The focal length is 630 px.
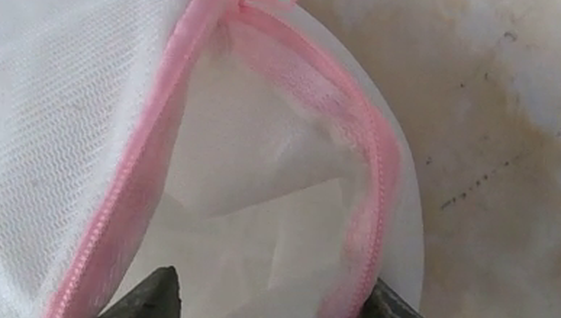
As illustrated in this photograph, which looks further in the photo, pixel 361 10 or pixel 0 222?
pixel 361 10

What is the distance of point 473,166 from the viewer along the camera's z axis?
0.485ft

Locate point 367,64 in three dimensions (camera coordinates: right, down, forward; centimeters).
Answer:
(2.3, -2.5, 16.8)

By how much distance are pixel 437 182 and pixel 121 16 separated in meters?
0.085

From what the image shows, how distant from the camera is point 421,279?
156 mm

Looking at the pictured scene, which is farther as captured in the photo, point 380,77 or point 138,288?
point 380,77

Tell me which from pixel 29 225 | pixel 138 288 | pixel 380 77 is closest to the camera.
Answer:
pixel 138 288

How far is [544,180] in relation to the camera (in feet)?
0.445

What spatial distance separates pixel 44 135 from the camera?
146 mm

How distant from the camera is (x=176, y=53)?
5.36 inches

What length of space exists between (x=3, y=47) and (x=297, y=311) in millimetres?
102

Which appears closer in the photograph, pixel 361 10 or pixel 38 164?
pixel 38 164

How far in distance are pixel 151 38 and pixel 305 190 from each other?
0.052 meters

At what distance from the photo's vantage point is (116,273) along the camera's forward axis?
131 millimetres

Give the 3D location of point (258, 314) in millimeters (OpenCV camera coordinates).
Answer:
(-5, 38, 153)

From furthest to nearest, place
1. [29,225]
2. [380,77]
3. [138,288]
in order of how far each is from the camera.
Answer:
[380,77]
[29,225]
[138,288]

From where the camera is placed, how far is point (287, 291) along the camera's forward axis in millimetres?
154

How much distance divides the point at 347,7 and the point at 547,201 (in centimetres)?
7.3

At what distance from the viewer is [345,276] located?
138 mm

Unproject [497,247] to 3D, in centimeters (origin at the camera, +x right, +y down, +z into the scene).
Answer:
(5.1, 2.1, 14.5)

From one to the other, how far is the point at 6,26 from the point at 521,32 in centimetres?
12.9

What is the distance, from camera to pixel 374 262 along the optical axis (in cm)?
13.0

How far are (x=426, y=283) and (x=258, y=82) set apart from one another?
6.7 centimetres
